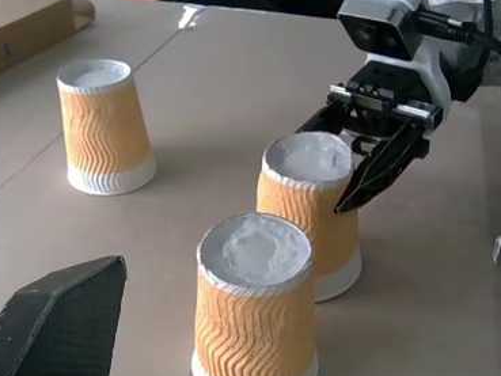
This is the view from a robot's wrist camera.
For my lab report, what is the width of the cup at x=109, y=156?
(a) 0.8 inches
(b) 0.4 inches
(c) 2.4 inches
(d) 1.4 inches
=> c
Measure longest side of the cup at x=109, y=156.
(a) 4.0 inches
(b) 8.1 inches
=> a
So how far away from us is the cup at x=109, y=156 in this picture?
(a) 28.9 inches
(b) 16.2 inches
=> b
